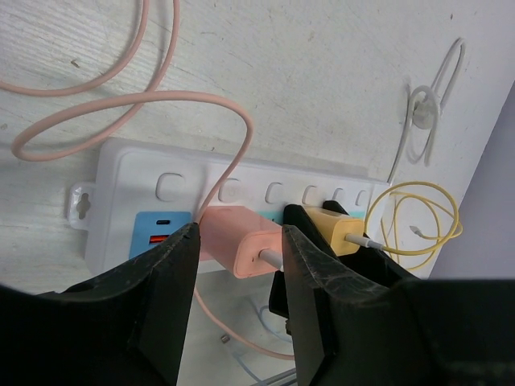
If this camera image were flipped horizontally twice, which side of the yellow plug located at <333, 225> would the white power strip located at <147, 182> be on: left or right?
left
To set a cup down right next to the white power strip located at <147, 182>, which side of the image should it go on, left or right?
left
